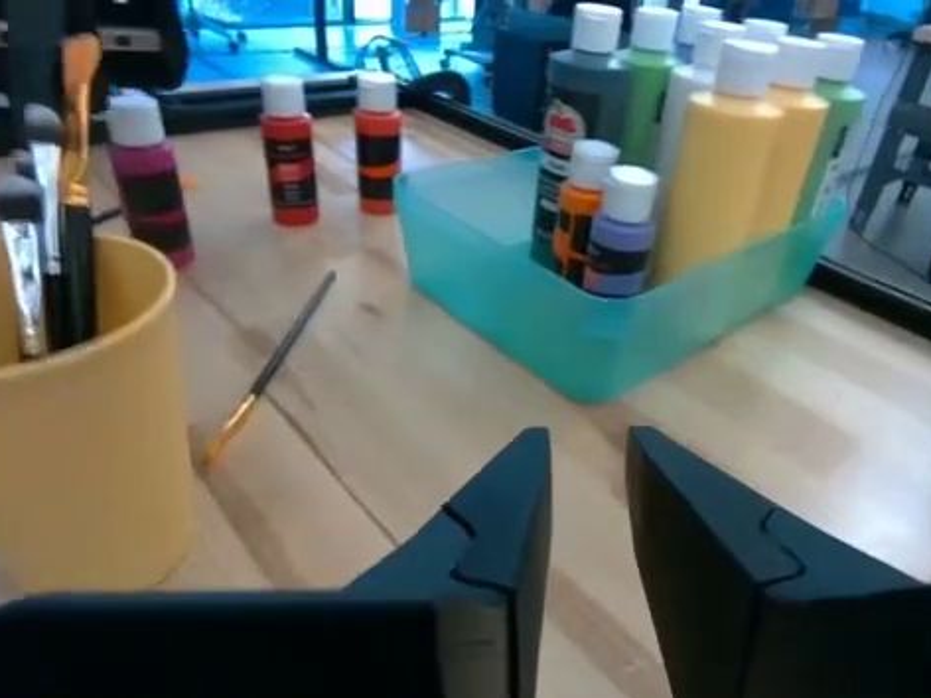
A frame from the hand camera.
### camera frame: the location of the yellow-orange bottle located at (730,135) relative to the cup located at (52,446), as left/right, up/down, forward/back distances? [centimetres]
right by 22.7, up by 13.3, forward by 14.7

### Which of the magenta bottle located at (143,154) and the thin paintbrush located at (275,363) is the closer one to the gripper's fingertips?
thin paintbrush

